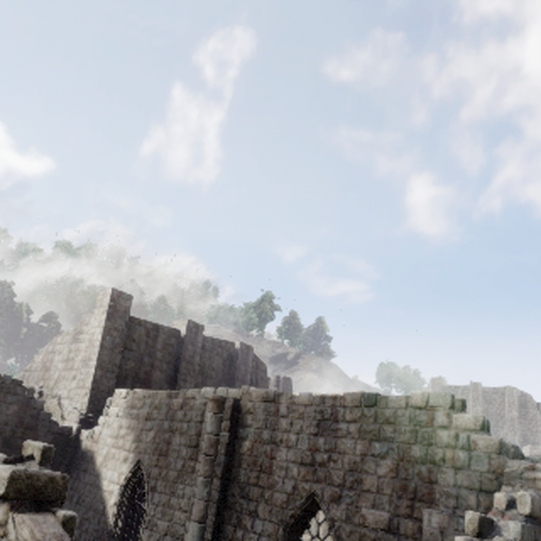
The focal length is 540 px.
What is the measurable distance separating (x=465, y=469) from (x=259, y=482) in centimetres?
625

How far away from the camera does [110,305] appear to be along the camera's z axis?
2599 cm

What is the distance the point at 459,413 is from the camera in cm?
1303

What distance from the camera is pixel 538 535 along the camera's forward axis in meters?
9.95

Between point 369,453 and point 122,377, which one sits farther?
point 122,377

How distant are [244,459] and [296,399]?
2.64 meters

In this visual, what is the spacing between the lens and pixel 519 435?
231ft

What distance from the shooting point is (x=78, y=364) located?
2640 centimetres

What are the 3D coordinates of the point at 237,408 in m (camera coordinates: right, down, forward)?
(-1.13, 4.63, 17.46)

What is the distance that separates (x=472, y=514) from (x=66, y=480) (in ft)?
22.9

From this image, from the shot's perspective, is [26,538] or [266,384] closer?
[26,538]

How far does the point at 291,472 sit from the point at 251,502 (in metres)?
1.74

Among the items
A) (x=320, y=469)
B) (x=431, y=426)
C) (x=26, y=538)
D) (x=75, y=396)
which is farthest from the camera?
(x=75, y=396)

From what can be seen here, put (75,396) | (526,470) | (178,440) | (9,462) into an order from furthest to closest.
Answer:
1. (75,396)
2. (178,440)
3. (526,470)
4. (9,462)

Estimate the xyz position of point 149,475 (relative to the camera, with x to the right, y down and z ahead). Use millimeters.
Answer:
(-4482, 7684, 19339)

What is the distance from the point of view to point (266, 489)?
619 inches

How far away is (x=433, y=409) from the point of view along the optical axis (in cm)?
1328

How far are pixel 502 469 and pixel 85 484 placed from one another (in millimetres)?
16927

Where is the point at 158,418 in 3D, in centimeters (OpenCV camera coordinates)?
(-433, 579, 2016)

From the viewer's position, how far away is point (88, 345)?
84.8 ft

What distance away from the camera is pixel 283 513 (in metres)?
15.0

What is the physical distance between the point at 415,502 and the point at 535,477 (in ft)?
9.30
